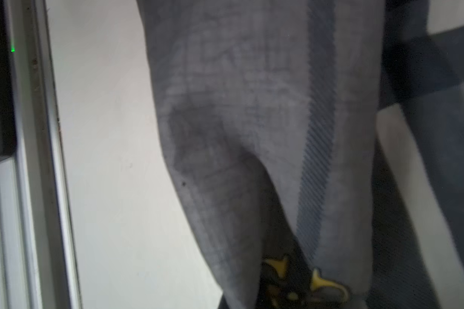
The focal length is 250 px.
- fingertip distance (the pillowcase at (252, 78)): 73 millimetres.
